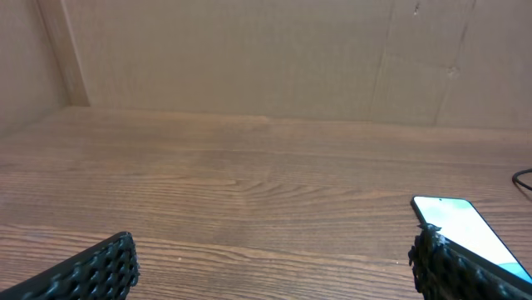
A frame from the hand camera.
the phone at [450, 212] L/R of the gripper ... right
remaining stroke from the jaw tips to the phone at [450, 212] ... 7.9 inches
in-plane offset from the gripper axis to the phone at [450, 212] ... right by 9.2 inches, then down by 5.8 inches
